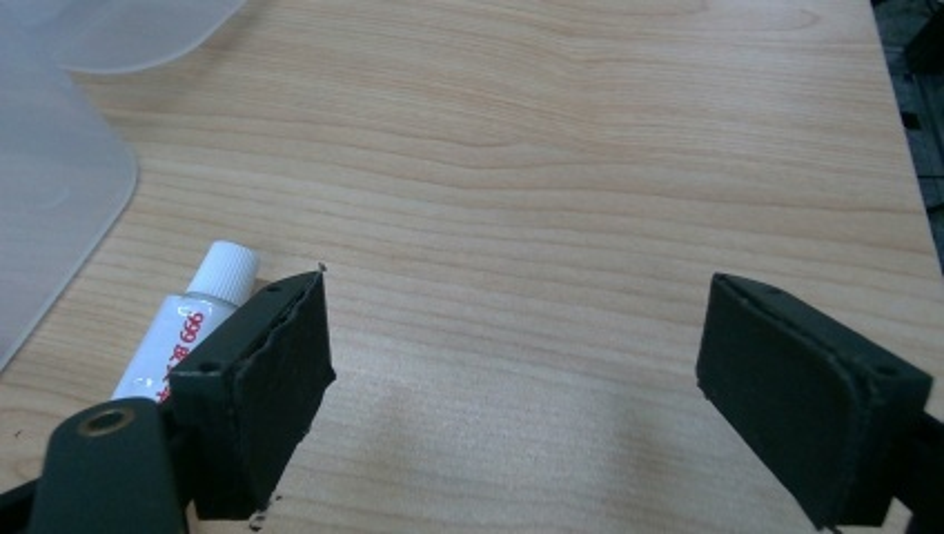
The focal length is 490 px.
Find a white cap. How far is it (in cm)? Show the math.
Pixel: (223, 279)
Edges: (201, 265), (254, 279)
Size in the image = √((254 - 201)² + (279 - 265)²) = 55 px
Actual size ≈ 1.4 cm
Depth = focal length · actual size / size in the image = 490 · 1.4 / 55 = 12.5 cm
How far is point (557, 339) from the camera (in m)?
0.132
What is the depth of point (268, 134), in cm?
17.7
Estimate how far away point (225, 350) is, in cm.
6.5
